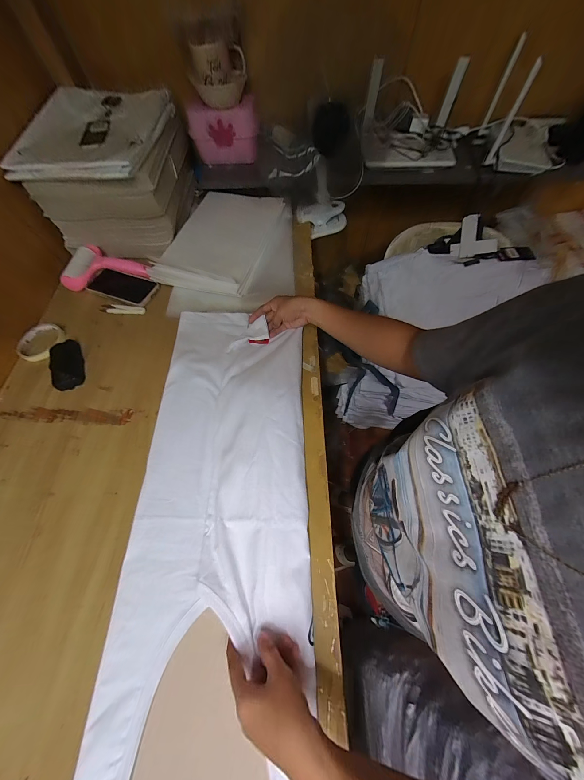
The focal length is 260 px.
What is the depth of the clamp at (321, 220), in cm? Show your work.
Opposite edges: (296, 218), (344, 206)
Real span across the line of sight ≈ 13.6 cm
Span in pixels = √((344 - 296)² + (218 - 206)²) = 49 px
Depth = focal length · real span / span in pixels = 260 · 13.6 / 49 = 72.2 cm
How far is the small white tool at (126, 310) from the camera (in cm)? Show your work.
Opposite edges: (103, 308), (145, 311)
Real span across the line of sight ≈ 9.5 cm
Span in pixels = √((145 - 103)² + (311 - 308)²) = 42 px
Depth = focal length · real span / span in pixels = 260 · 9.5 / 42 = 58.8 cm
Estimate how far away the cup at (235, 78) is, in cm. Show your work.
Opposite edges: (197, 93), (245, 58)
Real span across the line of sight ≈ 13.7 cm
Span in pixels = √((245 - 197)² + (93 - 58)²) = 59 px
Depth = focal length · real span / span in pixels = 260 · 13.7 / 59 = 60.4 cm
